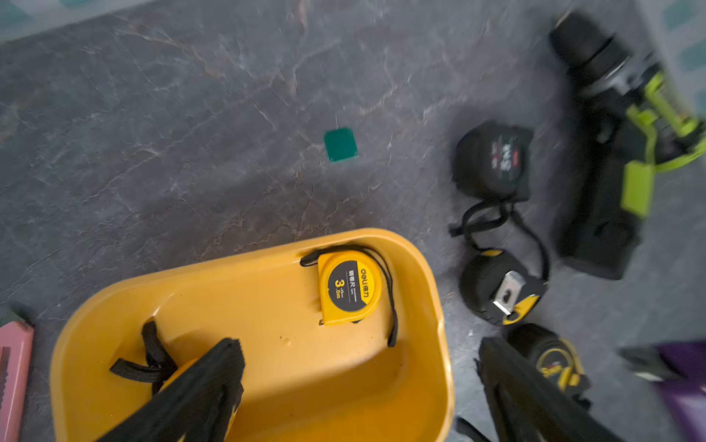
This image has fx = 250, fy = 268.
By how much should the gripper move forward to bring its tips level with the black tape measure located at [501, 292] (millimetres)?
109
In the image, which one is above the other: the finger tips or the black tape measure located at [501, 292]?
the black tape measure located at [501, 292]
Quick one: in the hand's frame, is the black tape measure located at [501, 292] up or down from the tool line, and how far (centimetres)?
7.2 down
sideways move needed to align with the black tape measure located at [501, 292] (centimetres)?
13.3 to the right
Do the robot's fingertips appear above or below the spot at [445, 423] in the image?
above
